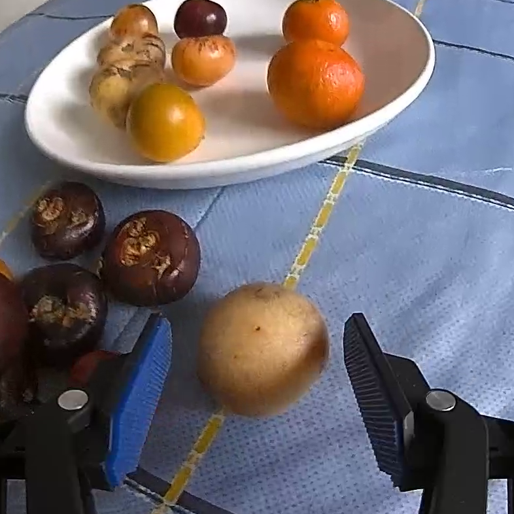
> Is the tangerine @ x=316, y=83 small enough across to fit a 0.02m opening? True or false?
False
> Depth-wise, the tangerine @ x=316, y=83 or the white plate: which comes first?
The tangerine
